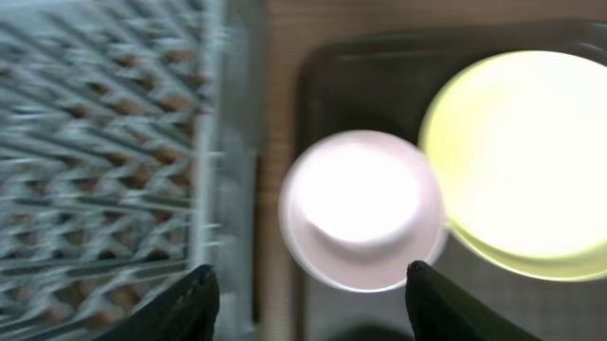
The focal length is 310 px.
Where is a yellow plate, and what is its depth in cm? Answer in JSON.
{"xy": [513, 140], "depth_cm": 26.4}
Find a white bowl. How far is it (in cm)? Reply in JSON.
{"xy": [361, 207], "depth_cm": 25.8}
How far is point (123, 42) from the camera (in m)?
0.33
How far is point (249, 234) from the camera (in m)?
0.27
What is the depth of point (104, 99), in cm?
32.3
